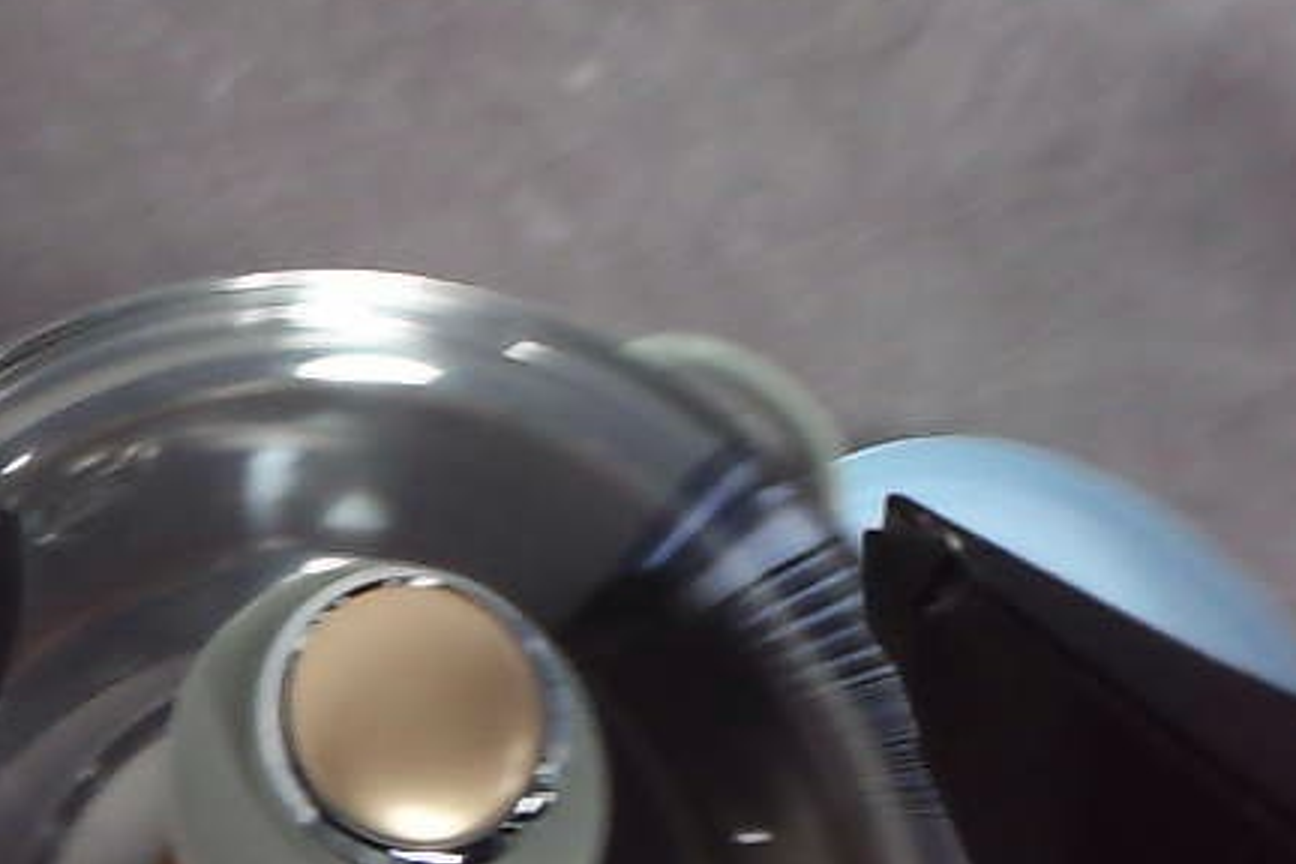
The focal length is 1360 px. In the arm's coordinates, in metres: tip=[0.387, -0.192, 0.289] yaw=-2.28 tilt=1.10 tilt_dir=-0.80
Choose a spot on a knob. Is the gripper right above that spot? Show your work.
Knob: pixel (391, 754)
Where the gripper would land: (346, 852)
Error right in the image ≈ 0.005 m
Error up in the image ≈ 0.012 m
Image right, in the arm's axes = (cos(yaw), sin(yaw)) = (cos(-2.28), sin(-2.28)) = (-0.651, -0.759)
Image up, in the arm's axes = (-sin(yaw), cos(yaw)) = (0.759, -0.651)
Move = error right · image right + error up · image up = 0.005 · (-0.651, -0.759) + 0.012 · (0.759, -0.651) = (0.006, -0.012) m
Target = tip + move = (0.387, -0.192) + (0.006, -0.012) = (0.393, -0.204) m
Length of the move = √(0.006² + (-0.012)²) = 0.013 m
Lined up (within 0.02 m)? 0.013 < 0.02, so yes
